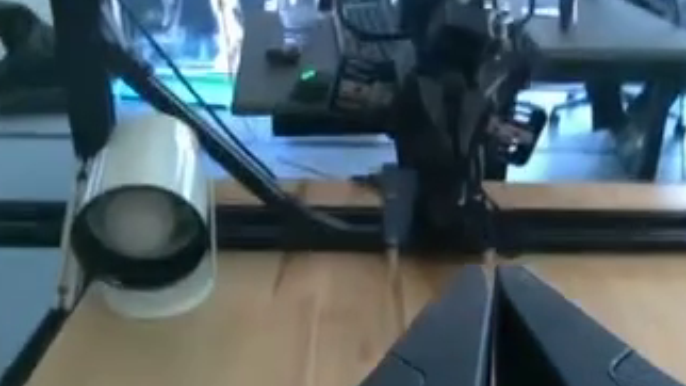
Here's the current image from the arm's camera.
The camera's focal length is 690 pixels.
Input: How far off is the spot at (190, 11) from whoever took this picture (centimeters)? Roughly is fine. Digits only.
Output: 344
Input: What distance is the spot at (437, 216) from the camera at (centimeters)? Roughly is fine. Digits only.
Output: 75
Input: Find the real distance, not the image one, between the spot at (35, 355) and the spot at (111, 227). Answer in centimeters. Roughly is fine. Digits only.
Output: 13
